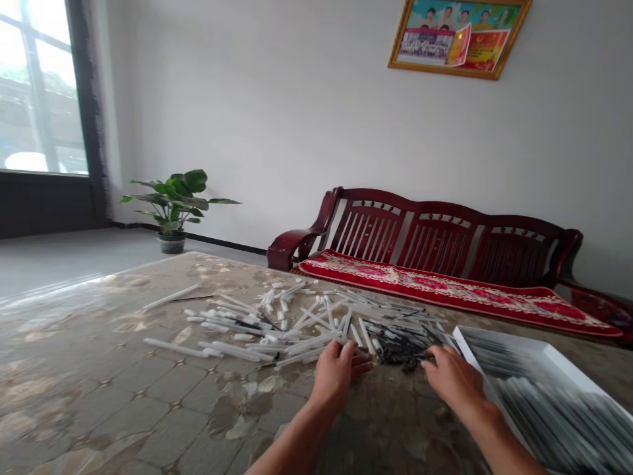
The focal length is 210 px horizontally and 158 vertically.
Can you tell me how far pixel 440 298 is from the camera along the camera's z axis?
890 millimetres

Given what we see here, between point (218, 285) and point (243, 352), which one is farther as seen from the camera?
point (218, 285)

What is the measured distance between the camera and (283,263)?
3.467ft

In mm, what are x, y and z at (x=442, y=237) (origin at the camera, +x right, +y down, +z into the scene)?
(879, -4, 1294)

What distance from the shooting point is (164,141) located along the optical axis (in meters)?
1.96

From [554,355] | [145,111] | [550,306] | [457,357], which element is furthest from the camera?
[145,111]

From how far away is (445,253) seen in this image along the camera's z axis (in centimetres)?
131.0

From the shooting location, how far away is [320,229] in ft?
4.88

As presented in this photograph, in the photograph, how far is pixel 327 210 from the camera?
152.2 centimetres

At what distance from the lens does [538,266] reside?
114.3cm

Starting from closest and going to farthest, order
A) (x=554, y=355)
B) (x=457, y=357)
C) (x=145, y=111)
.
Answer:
(x=457, y=357) → (x=554, y=355) → (x=145, y=111)

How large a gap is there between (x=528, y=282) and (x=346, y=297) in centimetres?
144.9

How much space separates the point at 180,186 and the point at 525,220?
256.1cm

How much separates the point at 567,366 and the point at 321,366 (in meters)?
0.58

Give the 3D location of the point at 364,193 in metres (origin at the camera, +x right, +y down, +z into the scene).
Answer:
(0.346, -0.423, 1.428)

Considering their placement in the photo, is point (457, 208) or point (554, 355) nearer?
point (554, 355)

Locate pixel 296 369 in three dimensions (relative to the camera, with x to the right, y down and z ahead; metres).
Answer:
(-0.031, 0.313, 0.397)

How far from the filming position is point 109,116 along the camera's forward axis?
1936 millimetres

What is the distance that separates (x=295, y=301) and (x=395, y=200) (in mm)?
1140

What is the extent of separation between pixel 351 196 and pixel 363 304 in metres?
1.08

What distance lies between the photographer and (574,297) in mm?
946

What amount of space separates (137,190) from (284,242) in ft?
6.74

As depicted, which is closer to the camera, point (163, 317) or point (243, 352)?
point (243, 352)
